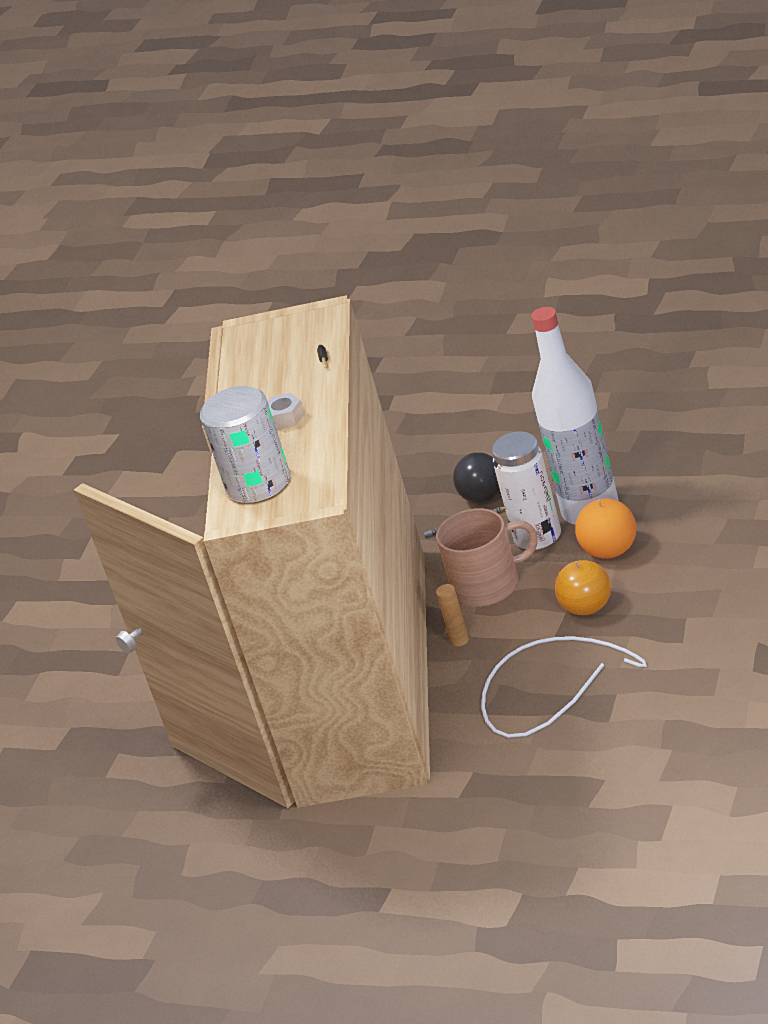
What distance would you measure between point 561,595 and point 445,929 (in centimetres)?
51.2

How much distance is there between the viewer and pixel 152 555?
2.887 meters

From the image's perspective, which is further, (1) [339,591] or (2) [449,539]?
(2) [449,539]

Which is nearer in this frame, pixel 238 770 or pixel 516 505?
pixel 238 770

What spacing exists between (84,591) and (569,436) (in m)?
0.699

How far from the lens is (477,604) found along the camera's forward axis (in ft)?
10.635

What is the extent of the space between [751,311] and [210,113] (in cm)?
127.0

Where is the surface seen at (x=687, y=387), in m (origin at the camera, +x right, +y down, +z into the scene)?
(0.410, -0.168, 3.513)

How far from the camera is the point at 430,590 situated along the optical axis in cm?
329.2

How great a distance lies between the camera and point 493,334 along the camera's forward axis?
12.245 feet

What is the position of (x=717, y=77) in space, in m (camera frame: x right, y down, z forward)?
(0.535, -0.698, 4.180)

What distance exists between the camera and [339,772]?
299.3 cm

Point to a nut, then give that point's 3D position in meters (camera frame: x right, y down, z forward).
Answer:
(286, 410), at (-0.109, -0.114, 2.923)

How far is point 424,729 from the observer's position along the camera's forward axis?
3044mm

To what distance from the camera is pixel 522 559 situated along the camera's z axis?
128.45 inches

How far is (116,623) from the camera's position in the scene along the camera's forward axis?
3.395 m

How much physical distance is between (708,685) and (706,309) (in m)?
0.798

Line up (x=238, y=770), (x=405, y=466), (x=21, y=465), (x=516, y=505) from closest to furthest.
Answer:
(x=238, y=770) → (x=516, y=505) → (x=405, y=466) → (x=21, y=465)
